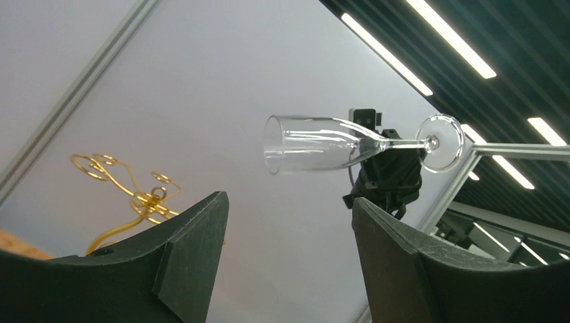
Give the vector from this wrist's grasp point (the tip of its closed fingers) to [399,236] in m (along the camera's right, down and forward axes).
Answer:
(0.035, 0.004, -0.059)

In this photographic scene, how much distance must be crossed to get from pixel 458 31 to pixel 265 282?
212.8 centimetres

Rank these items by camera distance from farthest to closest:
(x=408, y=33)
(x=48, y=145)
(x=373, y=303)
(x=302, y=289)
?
1. (x=408, y=33)
2. (x=302, y=289)
3. (x=48, y=145)
4. (x=373, y=303)

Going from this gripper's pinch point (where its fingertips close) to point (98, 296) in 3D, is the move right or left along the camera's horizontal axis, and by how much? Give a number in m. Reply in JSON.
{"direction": "left", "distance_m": 0.035}

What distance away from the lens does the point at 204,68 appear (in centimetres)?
76.1

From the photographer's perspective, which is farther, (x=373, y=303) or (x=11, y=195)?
(x=11, y=195)

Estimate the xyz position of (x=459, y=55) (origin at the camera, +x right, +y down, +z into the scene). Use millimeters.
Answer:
(1274, -819, 2160)

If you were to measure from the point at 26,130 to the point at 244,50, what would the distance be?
1.809 ft

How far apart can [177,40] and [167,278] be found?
792 mm

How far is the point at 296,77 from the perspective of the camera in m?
0.81

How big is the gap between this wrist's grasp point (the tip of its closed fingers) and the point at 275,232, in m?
0.72

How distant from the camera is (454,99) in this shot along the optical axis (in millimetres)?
2620

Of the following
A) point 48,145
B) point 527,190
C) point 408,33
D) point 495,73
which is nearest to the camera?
point 48,145

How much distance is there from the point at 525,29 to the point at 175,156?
2092mm

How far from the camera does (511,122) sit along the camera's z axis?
2.40m

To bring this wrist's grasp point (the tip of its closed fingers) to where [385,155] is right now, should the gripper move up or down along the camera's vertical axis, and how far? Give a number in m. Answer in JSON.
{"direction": "up", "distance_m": 0.031}

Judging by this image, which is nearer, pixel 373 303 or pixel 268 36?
pixel 373 303

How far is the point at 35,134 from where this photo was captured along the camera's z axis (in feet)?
2.22

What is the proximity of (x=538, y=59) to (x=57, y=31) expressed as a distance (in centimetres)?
242.0

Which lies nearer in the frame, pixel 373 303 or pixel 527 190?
pixel 373 303

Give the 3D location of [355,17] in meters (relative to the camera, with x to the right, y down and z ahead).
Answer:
(0.579, -1.304, 2.566)

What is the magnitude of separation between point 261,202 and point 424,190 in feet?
1.70

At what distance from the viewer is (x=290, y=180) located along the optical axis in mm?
836

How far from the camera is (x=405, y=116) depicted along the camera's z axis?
0.89m

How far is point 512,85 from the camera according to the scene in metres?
2.08

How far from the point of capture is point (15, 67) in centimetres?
65.5

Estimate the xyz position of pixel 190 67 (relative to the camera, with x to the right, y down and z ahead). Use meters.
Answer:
(-0.260, -0.253, 0.755)
